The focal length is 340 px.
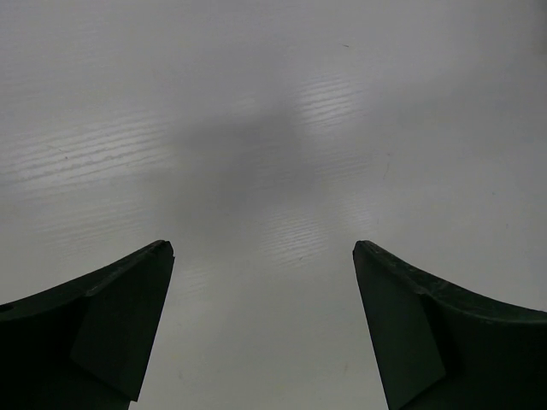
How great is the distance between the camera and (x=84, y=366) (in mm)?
81

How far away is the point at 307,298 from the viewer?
1.069ft

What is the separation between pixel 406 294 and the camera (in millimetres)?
92

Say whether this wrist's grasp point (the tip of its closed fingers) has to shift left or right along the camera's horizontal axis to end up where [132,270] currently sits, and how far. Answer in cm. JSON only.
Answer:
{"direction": "left", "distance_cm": 4.0}

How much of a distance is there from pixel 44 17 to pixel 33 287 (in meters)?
0.201

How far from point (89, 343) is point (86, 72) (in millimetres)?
232

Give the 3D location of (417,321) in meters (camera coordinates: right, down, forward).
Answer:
(0.036, 0.029, 0.085)

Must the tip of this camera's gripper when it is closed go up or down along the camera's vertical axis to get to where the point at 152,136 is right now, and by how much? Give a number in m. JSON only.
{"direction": "up", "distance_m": 0.075}

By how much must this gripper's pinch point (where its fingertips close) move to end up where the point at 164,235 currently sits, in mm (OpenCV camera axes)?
(-88, 5, 131)

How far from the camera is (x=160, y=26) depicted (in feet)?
0.828

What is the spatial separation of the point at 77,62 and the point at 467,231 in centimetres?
39.6

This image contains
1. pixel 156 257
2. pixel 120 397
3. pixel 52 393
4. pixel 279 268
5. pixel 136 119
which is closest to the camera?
pixel 52 393

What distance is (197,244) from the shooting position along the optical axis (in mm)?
289

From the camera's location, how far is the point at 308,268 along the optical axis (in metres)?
0.320

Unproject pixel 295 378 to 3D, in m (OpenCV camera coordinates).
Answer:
(0.020, 0.173, 0.339)

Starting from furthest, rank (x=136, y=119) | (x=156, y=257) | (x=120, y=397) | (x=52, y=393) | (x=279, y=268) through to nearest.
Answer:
1. (x=279, y=268)
2. (x=136, y=119)
3. (x=156, y=257)
4. (x=120, y=397)
5. (x=52, y=393)

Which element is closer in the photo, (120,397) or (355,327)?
(120,397)

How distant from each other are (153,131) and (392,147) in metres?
0.216

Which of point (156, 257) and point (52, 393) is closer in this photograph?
point (52, 393)

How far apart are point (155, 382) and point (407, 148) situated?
322 millimetres

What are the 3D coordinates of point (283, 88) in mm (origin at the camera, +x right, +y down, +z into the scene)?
(6, -103, 284)

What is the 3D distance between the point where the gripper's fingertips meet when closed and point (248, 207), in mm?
147

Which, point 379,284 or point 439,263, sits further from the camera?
point 439,263

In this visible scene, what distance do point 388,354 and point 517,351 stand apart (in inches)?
2.47

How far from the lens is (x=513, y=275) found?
39.0 centimetres

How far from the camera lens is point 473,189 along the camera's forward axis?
1.154 feet

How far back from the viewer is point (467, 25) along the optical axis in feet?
1.037
